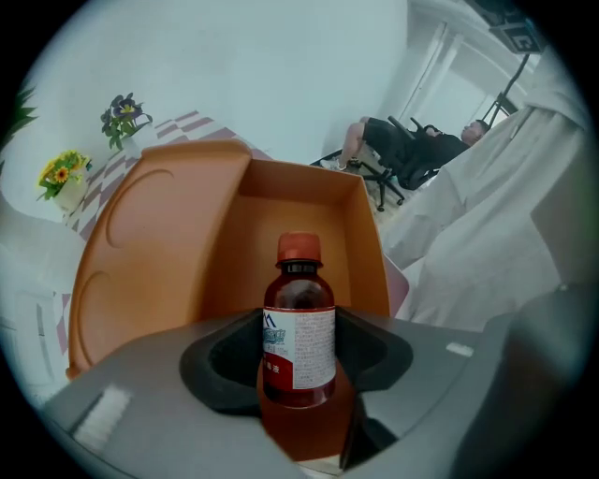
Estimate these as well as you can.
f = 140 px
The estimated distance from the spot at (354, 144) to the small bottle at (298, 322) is 108.8 centimetres.
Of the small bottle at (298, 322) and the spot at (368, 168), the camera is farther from the spot at (368, 168).
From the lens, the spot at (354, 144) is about 82.6 centimetres away.
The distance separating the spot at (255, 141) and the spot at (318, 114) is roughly 49.1 centimetres.
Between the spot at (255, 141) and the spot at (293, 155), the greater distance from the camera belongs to the spot at (293, 155).
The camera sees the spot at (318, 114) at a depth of 75.5 centimetres.
